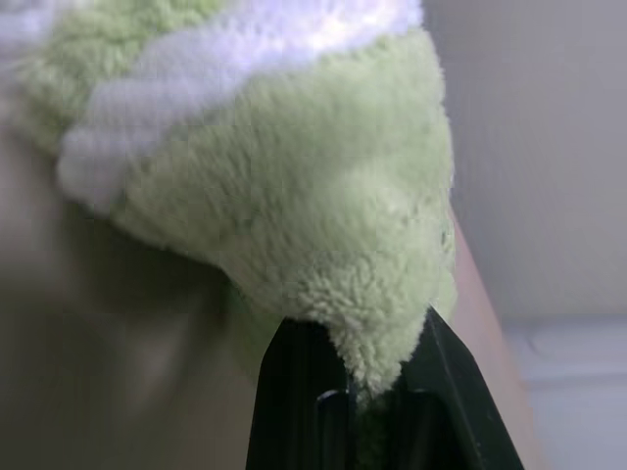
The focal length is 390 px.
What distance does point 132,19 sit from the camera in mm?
63

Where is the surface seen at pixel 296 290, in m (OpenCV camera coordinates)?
(-0.003, 0.009, 0.062)

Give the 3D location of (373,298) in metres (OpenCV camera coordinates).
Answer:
(0.009, 0.010, 0.060)

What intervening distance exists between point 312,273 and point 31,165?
5.7 cm

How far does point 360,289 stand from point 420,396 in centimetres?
1.9

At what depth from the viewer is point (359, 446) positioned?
2.50 inches

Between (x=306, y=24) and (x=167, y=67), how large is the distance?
0.076ft

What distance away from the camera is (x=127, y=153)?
2.49 inches

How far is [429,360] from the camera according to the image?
0.063m

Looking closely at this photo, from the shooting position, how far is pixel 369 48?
63 millimetres

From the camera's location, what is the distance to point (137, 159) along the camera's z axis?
0.063 meters

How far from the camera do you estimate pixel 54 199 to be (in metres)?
0.075

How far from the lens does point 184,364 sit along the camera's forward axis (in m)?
0.092

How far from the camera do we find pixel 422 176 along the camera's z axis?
6.8cm

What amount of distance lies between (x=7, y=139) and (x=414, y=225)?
74mm

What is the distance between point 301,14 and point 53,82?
0.045 meters

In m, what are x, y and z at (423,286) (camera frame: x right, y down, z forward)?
(0.018, 0.008, 0.065)
